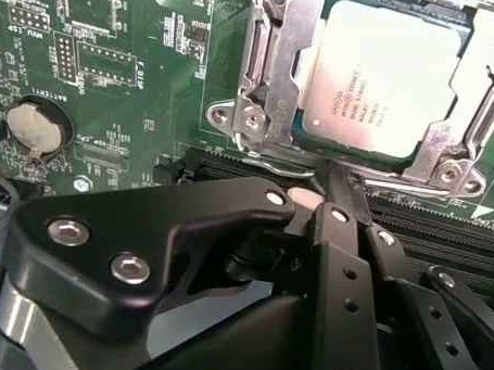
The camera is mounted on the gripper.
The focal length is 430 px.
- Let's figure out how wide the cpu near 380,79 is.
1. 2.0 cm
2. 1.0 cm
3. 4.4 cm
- 3
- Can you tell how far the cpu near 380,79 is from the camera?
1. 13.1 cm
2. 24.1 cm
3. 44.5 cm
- 1
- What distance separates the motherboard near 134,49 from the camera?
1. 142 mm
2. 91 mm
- 1
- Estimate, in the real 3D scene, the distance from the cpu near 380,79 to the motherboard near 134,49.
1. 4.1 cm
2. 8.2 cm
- 2
